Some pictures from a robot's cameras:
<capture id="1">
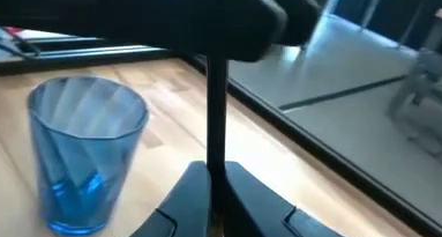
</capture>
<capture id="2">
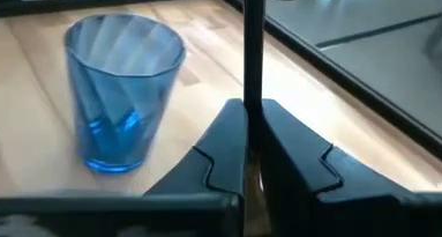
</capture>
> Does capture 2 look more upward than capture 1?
No.
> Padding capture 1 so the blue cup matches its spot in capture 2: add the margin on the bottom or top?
Bottom.
